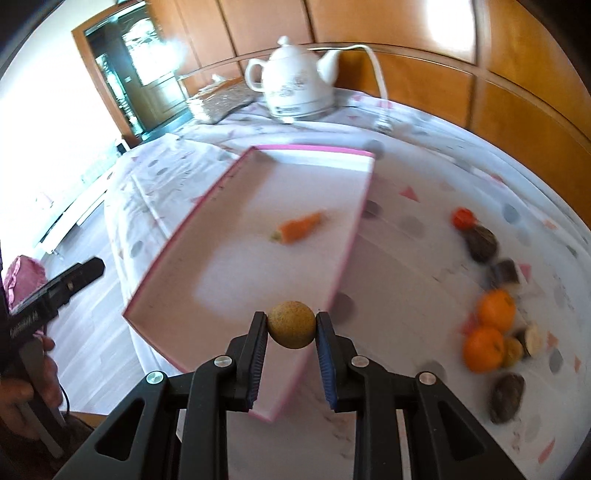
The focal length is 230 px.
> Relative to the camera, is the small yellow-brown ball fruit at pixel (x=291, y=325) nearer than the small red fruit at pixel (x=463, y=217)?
Yes.
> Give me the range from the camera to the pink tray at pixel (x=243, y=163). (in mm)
314 millimetres.
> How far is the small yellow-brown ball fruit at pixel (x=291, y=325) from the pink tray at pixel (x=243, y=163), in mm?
282 millimetres.
